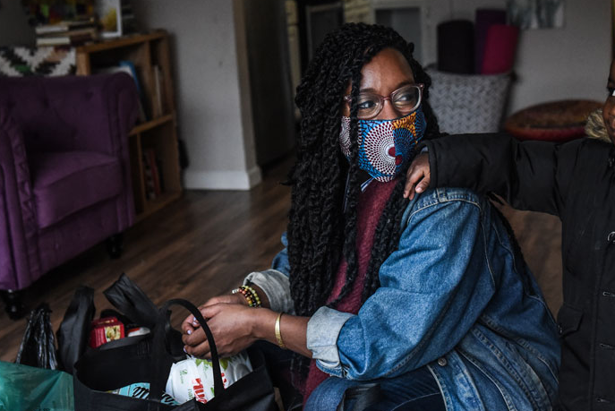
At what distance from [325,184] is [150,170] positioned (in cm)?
280

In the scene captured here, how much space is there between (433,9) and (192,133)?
1440 millimetres

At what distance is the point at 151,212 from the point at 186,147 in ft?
2.20

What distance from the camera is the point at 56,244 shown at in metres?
2.99

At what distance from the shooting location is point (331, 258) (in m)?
1.58

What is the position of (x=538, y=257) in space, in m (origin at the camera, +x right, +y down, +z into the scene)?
(0.83, 0.19, 3.11)

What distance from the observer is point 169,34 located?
14.8ft

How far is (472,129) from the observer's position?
12.8 feet

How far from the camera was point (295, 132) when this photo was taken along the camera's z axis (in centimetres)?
542

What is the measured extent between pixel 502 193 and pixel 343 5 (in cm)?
502

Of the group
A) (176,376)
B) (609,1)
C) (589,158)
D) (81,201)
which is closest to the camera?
(589,158)

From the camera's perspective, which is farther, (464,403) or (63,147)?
(63,147)

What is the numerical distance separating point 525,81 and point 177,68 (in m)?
1.80

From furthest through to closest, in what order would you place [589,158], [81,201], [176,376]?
[81,201] > [176,376] > [589,158]

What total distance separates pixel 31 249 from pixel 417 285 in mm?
1833

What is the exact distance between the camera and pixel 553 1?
3.85m

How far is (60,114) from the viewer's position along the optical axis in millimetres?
3405

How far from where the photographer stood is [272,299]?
172 centimetres

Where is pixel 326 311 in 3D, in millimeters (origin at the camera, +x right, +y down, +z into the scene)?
(32, 180, 1473)

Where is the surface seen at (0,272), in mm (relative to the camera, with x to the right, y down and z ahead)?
(-1003, 220, 2785)

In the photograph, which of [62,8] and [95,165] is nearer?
[95,165]

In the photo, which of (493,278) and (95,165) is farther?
(95,165)

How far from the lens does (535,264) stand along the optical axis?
9.95 ft
